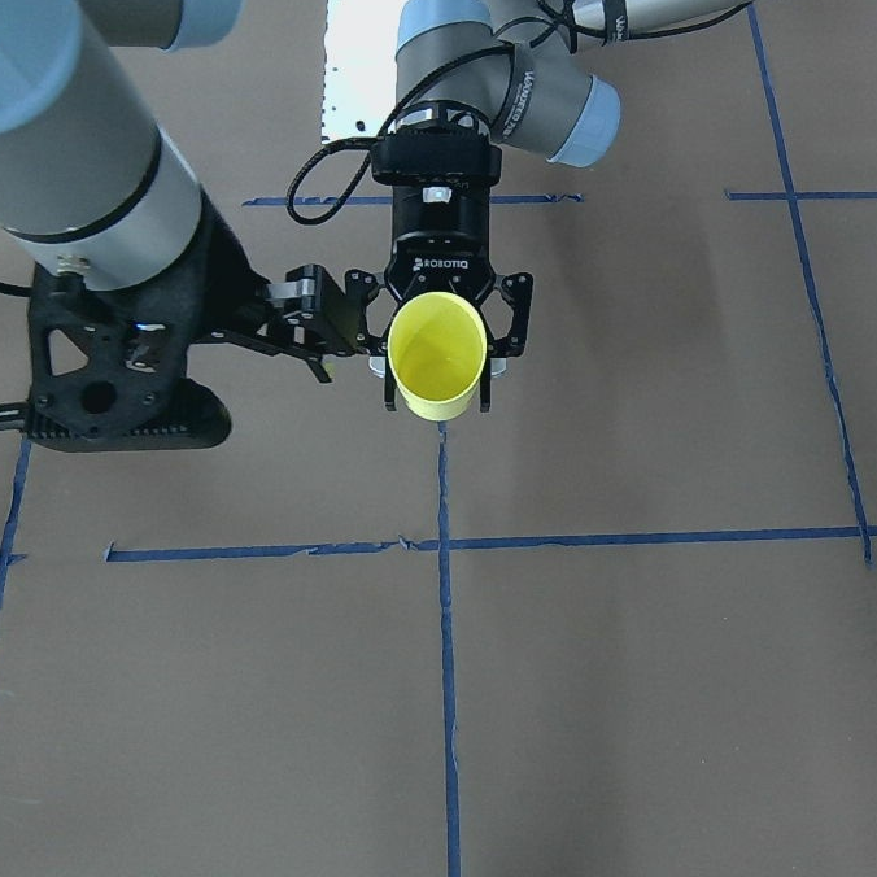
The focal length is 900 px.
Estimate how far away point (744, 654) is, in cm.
80.6
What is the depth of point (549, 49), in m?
0.754
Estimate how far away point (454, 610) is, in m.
0.811
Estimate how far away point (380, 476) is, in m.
0.857
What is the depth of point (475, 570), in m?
0.823
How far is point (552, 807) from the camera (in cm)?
74.7
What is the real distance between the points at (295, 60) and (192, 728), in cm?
76.5
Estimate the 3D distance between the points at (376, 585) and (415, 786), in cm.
17.6
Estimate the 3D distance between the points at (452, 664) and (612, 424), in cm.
28.2
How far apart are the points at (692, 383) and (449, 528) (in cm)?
29.2
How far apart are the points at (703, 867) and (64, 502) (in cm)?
65.2
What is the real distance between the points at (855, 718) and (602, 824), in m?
0.242
